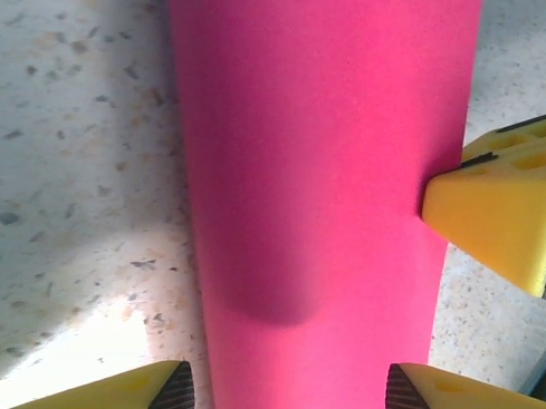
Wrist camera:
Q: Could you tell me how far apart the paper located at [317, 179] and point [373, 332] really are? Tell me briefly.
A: About 5.5 cm, straight-line.
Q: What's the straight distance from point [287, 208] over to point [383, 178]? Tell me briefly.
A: About 3.0 cm, straight-line.
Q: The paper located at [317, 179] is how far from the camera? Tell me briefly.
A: Looks like 10.6 cm.
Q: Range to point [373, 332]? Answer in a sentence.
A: The depth is 13.0 cm.
